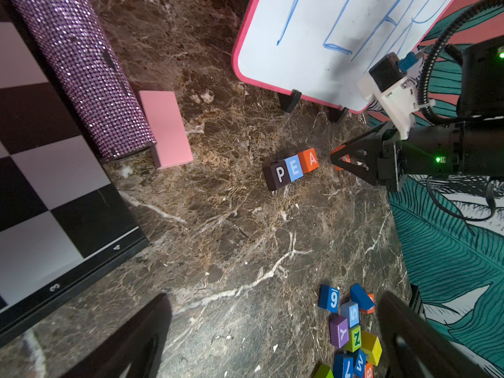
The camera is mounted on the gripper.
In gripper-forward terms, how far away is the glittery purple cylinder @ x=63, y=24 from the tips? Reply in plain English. The forward offset of the glittery purple cylinder @ x=63, y=24 from the gripper's fingertips along the approach axis is 9.1cm.
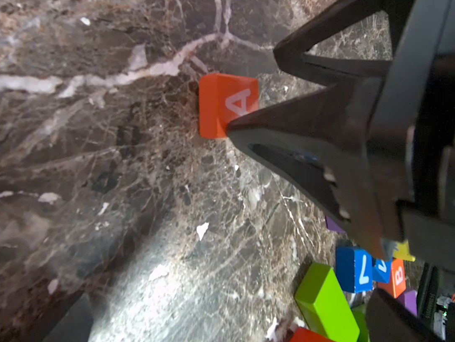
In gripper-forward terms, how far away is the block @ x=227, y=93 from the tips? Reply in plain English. The forward offset of the block @ x=227, y=93 from the gripper's fingertips along the approach axis is 7.2cm.
